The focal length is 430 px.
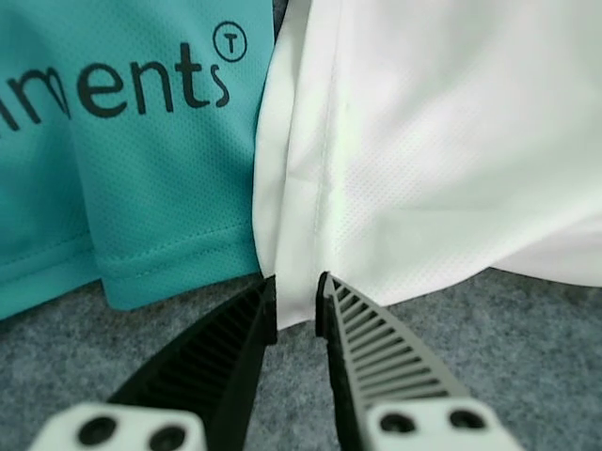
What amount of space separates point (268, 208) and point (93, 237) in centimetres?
5.4

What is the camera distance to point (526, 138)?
0.514 ft

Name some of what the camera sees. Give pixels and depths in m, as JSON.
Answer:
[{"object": "teal shirt", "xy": [123, 168], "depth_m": 0.117}, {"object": "white shirt", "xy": [451, 140], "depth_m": 0.156}]

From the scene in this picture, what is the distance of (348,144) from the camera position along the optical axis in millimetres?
151

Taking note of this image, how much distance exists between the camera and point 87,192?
0.118 metres

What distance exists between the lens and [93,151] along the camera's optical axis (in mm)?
113

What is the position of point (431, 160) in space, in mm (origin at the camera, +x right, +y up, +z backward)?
(50, 22, -155)

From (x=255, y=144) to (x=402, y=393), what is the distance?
0.296ft

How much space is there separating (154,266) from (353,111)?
8.5cm

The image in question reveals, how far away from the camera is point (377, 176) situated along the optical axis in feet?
0.499

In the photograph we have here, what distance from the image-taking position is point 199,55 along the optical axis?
120 millimetres

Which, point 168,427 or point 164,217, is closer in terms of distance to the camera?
point 168,427

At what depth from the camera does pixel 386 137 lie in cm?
15.3

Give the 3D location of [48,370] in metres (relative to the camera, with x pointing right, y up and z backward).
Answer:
(-0.081, -0.049, -0.142)

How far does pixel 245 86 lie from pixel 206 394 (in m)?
0.092

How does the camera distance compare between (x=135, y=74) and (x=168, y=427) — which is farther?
(x=135, y=74)

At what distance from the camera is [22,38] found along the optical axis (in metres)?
0.103

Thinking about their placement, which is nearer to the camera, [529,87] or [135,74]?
[135,74]
